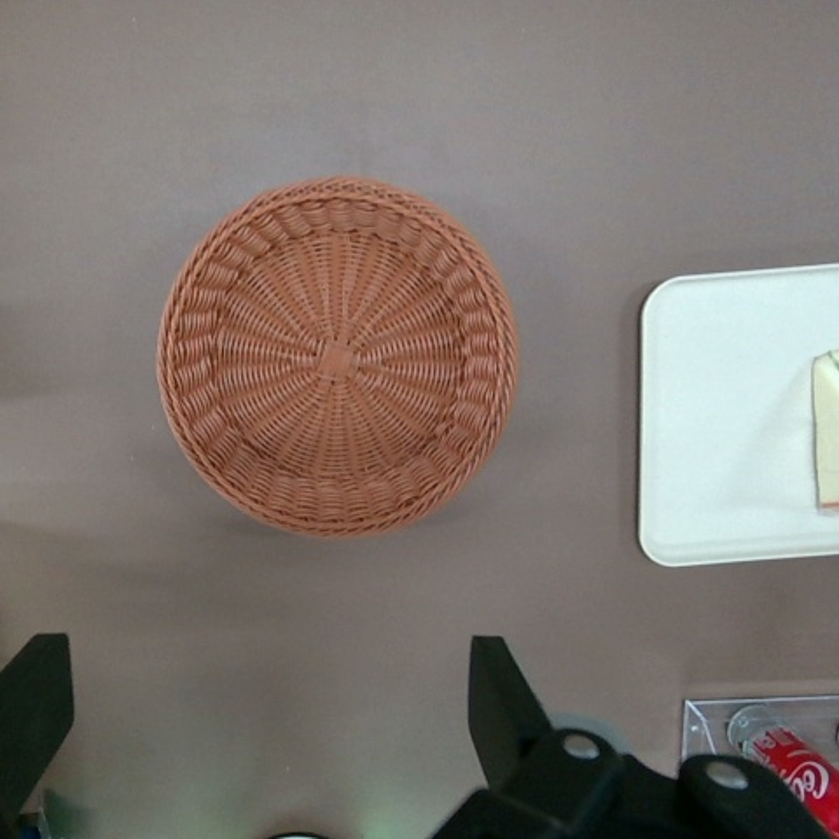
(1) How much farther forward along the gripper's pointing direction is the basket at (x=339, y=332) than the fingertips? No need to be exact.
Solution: Approximately 44 cm
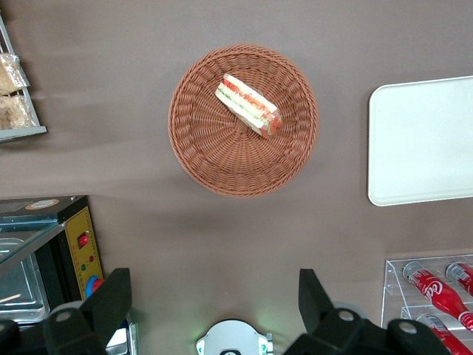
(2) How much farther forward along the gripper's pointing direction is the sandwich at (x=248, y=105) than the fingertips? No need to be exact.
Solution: Approximately 36 cm
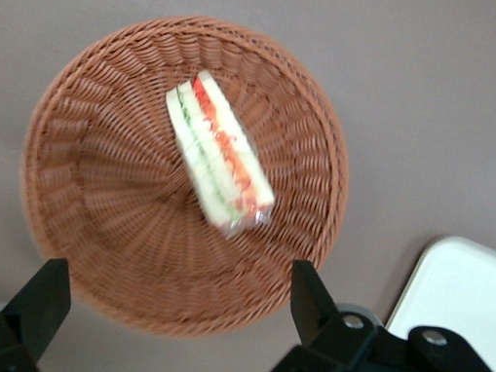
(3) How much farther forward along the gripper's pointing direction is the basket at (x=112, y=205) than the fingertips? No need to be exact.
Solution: Approximately 21 cm
